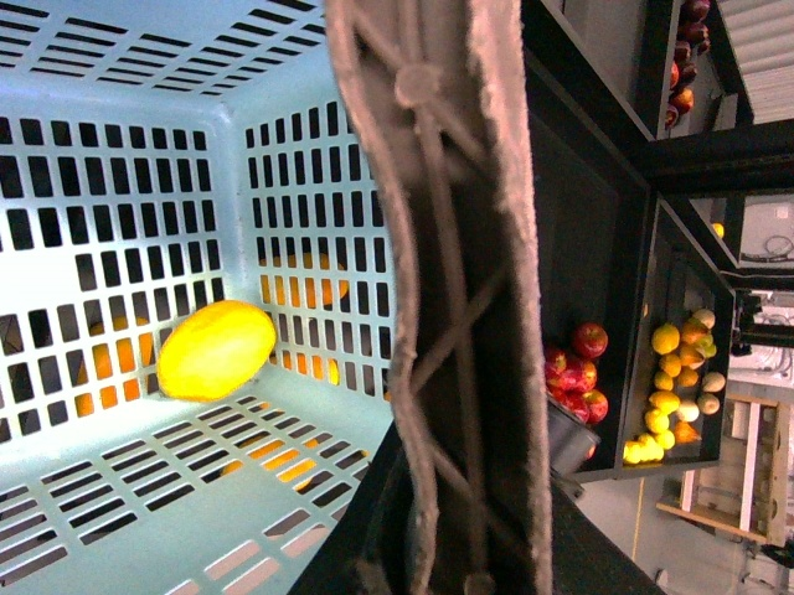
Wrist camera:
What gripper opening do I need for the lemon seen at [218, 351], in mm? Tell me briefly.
A gripper closing on the lemon seen at [218, 351] needs an opening of about 56 millimeters.
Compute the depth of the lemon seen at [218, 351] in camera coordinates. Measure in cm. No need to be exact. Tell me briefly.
The range from the camera to the lemon seen at [218, 351] is 31 centimeters.
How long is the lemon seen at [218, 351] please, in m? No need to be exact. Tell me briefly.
Tip to tip, the lemon seen at [218, 351] measures about 0.08 meters.
